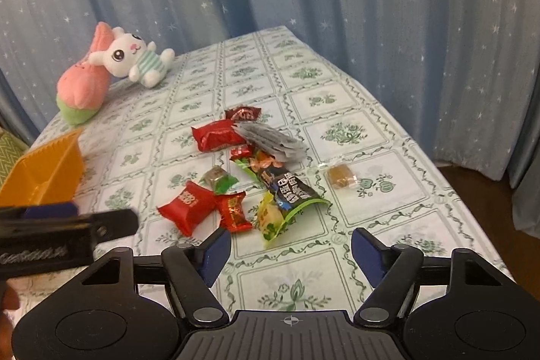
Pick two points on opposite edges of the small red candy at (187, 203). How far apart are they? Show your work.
Actual span ≈ 3.4 cm
Edges: (178, 195), (204, 219)
Span in the image = sqrt((204 - 178)^2 + (219 - 195)^2) = 35 px
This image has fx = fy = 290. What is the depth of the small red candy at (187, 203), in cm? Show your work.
Distance from the camera = focal length * actual span / span in the image = 290 * 3.4 / 35 = 28.2 cm
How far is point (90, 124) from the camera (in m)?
0.526
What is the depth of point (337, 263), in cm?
21.6
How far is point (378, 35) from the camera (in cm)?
77.9
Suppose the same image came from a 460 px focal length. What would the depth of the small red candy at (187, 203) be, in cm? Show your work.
Distance from the camera = focal length * actual span / span in the image = 460 * 3.4 / 35 = 44.7 cm
